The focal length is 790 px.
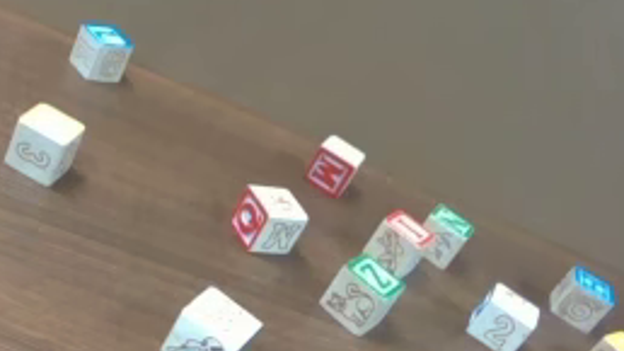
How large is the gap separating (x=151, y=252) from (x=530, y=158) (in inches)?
14.69

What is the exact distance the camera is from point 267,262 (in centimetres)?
46.7

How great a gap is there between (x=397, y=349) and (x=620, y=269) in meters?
0.35

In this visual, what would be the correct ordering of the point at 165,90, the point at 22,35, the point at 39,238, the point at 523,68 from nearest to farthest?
the point at 39,238 < the point at 22,35 < the point at 165,90 < the point at 523,68

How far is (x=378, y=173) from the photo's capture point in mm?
664

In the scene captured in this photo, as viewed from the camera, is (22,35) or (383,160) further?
(383,160)

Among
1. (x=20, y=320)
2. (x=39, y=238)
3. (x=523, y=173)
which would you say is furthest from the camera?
(x=523, y=173)

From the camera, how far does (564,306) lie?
0.60 metres

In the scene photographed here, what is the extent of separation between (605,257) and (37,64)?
0.51 meters

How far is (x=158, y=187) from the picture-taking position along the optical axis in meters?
0.48

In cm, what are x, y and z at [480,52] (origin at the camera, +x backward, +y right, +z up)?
(-63.0, 12.6, 9.5)

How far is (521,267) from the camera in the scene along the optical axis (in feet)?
2.11

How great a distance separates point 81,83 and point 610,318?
0.44 metres

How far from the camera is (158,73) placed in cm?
61.2

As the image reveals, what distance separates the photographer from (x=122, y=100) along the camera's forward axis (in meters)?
0.55

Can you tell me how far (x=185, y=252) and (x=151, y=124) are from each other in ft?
0.45

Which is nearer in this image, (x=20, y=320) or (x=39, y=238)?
(x=20, y=320)

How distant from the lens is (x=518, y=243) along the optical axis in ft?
2.24

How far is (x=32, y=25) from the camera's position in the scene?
0.58 meters

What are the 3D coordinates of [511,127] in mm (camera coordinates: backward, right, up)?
(-661, 157, 39)

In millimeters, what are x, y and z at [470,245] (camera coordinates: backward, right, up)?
(-631, 119, -54)

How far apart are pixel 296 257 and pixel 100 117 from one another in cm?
16.1
